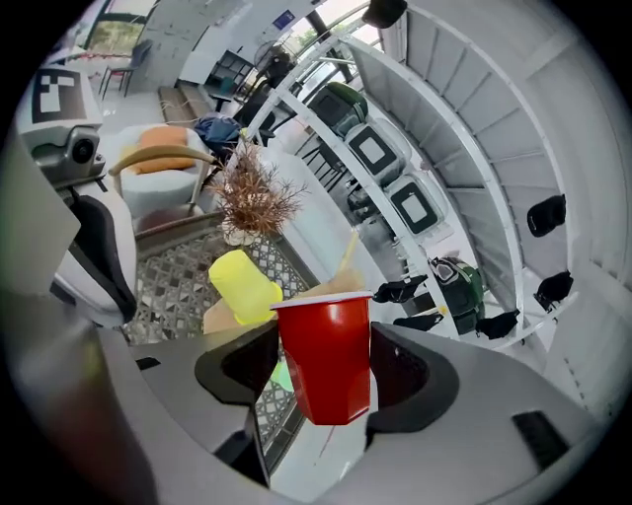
- depth at the red cup at (328, 350) (mm): 56
- depth to the spot at pixel (249, 283) (mm): 150
- the spot at pixel (304, 264) depth value (mm): 597
- Euclidean distance the spot at pixel (304, 264) to the red cup at (328, 350) (mm): 547
- d(the spot at pixel (197, 217), the spot at pixel (197, 188)) (mm): 330
- extra depth of the spot at pixel (386, 159) over the spot at pixel (273, 358) (mm): 549
